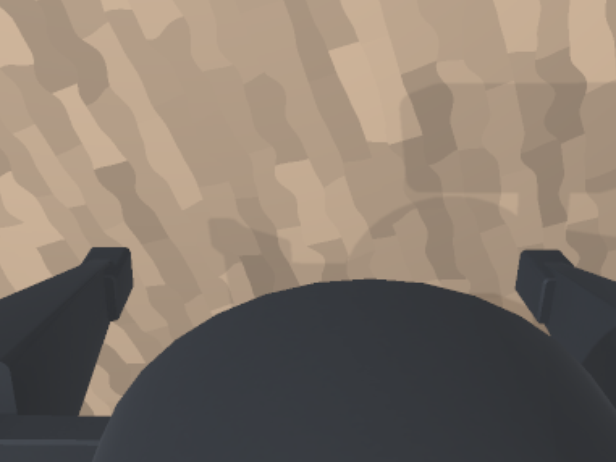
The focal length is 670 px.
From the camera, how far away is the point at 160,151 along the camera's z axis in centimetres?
20.5

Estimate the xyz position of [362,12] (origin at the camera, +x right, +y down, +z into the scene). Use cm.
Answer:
(1.5, -5.9, 18.1)

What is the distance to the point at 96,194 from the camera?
21.5cm

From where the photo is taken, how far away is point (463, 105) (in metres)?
0.197

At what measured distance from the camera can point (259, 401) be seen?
0.057 metres

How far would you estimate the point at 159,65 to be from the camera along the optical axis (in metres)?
0.189

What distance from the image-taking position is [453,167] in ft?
0.686

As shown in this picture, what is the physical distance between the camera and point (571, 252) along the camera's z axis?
0.229 meters

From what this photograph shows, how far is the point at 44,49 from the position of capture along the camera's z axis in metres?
0.186

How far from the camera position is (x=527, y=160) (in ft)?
0.682
